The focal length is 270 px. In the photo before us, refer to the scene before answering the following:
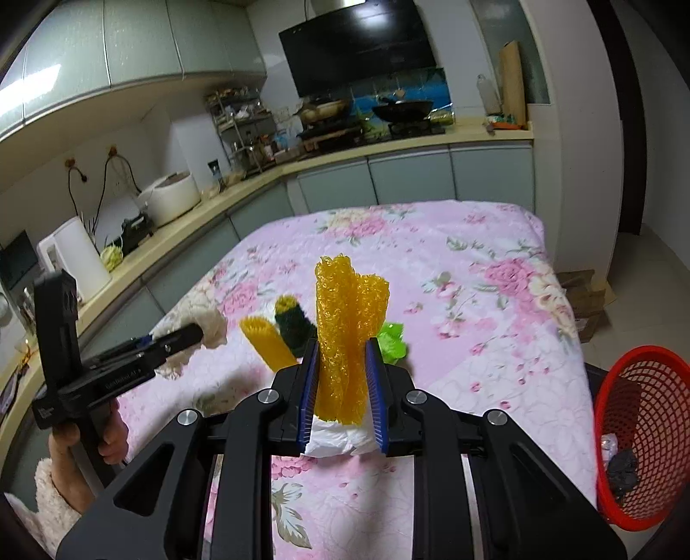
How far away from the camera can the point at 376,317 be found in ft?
0.396

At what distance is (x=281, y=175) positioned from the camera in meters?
1.221

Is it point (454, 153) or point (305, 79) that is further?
point (305, 79)

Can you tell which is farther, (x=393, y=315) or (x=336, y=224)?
(x=336, y=224)

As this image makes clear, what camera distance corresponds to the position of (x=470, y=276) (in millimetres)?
304

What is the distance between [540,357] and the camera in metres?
0.183

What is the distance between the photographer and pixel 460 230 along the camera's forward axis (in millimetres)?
407

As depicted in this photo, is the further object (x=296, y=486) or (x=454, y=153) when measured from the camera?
(x=454, y=153)

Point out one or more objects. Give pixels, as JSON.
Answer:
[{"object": "cardboard box", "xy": [587, 296]}, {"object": "yellow foam net", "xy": [347, 331]}, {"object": "kettle", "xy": [73, 259]}, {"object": "red mesh basket", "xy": [647, 431]}]

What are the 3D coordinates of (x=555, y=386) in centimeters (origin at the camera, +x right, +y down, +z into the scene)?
(17.7, 8.6, 15.5)

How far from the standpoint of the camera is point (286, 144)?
1.516m

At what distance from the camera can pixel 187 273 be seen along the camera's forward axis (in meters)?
0.744

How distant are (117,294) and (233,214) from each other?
0.553 metres

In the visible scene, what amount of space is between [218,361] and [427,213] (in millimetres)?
444

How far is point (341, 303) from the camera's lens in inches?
4.53

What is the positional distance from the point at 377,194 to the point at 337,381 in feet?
3.783

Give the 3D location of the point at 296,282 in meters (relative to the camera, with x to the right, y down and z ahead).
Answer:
(-0.074, 0.000, 0.417)

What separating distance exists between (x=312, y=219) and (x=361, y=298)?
20.61 inches
